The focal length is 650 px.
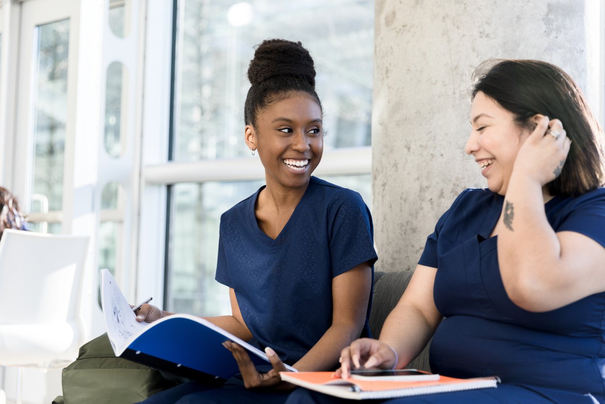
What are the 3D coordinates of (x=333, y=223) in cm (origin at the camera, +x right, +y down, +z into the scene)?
(8, 6, 175)

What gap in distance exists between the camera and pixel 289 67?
1843 millimetres

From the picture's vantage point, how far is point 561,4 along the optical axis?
1961 mm

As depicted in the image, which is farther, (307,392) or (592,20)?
(592,20)

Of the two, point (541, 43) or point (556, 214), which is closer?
point (556, 214)

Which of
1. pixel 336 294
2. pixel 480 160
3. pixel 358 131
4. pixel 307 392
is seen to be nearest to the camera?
pixel 307 392

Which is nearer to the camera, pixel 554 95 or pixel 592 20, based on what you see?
pixel 554 95

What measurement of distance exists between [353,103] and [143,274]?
1.93 m

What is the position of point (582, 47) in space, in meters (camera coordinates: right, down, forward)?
(0.86, -0.47, 1.97)

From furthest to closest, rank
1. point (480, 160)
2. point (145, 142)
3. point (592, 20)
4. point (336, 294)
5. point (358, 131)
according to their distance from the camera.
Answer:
point (145, 142), point (358, 131), point (592, 20), point (336, 294), point (480, 160)

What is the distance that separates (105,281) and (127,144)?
123 inches

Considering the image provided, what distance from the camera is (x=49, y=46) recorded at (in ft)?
15.3

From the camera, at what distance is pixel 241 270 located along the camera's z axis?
183cm

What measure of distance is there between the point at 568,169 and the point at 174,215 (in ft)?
11.8

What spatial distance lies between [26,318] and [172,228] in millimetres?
1491

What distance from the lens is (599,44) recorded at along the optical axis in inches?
81.4

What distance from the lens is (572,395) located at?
1169mm

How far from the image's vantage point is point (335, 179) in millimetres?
3723

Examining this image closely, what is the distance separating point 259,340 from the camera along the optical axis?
1.78 metres

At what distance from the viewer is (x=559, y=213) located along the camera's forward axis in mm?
1301

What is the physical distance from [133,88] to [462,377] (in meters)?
3.70

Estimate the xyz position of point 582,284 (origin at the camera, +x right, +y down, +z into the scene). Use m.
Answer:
(0.50, 0.15, 1.16)

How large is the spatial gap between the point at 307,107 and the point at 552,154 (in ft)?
2.44
